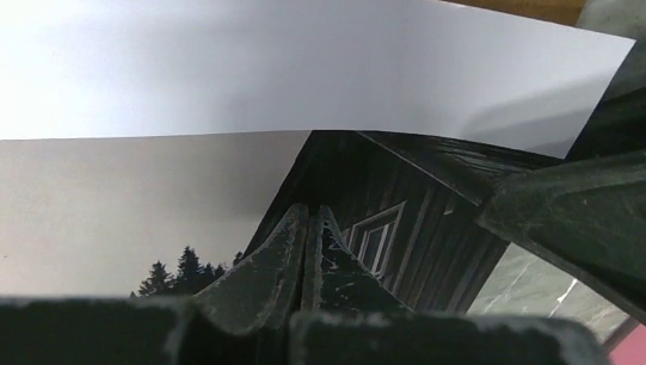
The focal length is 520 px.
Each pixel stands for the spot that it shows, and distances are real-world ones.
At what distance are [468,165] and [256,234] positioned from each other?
65mm

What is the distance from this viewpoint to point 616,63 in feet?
0.455

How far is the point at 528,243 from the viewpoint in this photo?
0.416 feet

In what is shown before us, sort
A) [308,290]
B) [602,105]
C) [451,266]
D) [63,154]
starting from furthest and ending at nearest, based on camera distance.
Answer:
[451,266], [602,105], [63,154], [308,290]

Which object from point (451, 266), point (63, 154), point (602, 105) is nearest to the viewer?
point (63, 154)

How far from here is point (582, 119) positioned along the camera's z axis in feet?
0.470

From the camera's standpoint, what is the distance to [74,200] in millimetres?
130

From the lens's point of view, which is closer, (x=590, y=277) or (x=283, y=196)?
(x=590, y=277)

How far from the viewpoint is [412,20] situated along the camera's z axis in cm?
11.9

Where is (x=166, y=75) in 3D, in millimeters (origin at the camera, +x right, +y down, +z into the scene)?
(-34, -24, 113)

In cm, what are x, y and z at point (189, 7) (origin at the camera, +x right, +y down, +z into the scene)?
(-2.8, -3.6, 10.5)

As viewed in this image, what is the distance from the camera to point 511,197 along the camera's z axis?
0.397ft

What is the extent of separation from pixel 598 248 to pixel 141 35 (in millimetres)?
115

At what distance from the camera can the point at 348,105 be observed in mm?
130

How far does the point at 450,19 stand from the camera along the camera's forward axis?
120 millimetres

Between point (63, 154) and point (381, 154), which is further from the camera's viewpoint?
point (381, 154)

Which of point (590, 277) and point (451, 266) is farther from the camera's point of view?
point (451, 266)

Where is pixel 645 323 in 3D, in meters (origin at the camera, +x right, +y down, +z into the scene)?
(0.077, 0.034, 0.122)

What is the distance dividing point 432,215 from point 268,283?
8.7 cm

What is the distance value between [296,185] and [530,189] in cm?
6.1

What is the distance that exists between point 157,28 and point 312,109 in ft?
0.135

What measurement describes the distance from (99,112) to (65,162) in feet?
0.055

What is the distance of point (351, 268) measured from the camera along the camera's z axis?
97 mm
